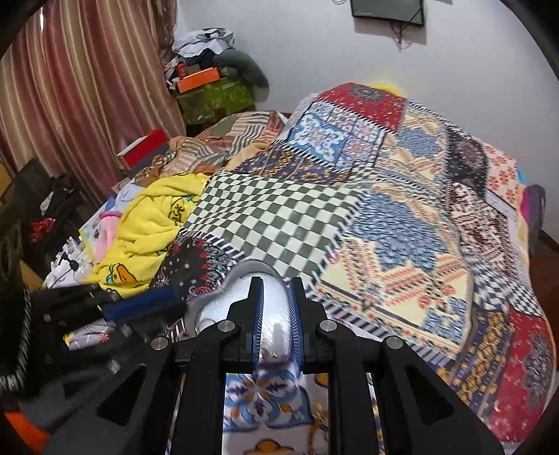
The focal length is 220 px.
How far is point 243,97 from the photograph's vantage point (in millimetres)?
1406

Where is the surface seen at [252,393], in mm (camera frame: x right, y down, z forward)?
(-18, 142, 150)

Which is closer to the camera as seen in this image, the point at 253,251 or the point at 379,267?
the point at 379,267

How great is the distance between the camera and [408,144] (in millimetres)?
426

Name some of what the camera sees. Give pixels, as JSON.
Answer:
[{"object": "curtain", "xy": [87, 88]}]

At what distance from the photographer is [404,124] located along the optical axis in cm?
45.5

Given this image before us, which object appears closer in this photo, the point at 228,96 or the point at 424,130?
the point at 424,130

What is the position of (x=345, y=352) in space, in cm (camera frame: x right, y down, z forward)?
(2.5, 4.2, 6.3)

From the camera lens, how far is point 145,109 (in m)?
1.272

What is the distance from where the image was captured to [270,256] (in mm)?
239

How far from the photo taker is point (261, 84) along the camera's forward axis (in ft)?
4.510

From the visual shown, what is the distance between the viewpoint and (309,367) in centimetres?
6.7

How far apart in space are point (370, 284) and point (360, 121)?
1.507ft

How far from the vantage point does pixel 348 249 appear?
0.212 metres

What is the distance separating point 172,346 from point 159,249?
15.06 inches

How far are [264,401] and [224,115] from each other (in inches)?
50.16

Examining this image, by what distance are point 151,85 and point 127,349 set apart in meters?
1.855

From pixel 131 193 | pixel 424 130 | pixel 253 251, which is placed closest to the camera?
pixel 253 251
